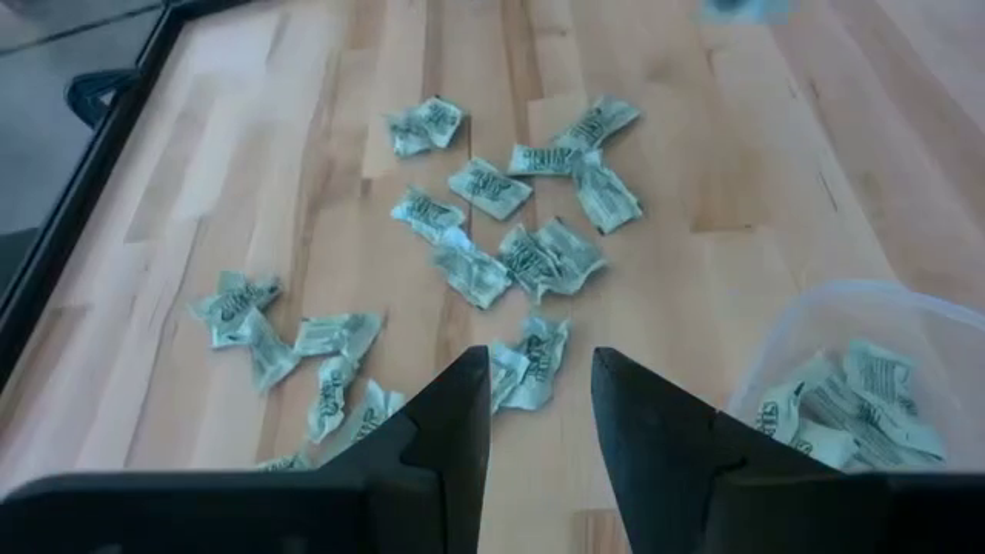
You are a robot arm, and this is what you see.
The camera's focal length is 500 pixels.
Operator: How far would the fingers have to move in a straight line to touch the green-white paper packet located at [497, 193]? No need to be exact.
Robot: Roughly 9 in
